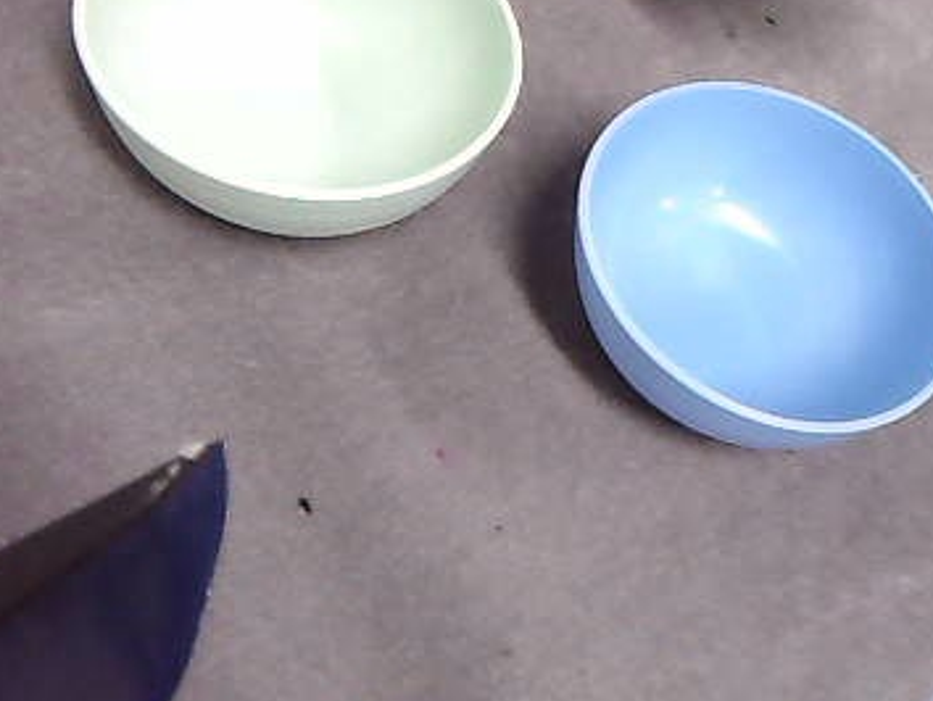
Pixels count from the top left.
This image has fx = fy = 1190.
> Compute the distance between the fingertips and the blue ribbed bowl seen at (770, 262). Give it in cm.
Close to 32.3 cm.
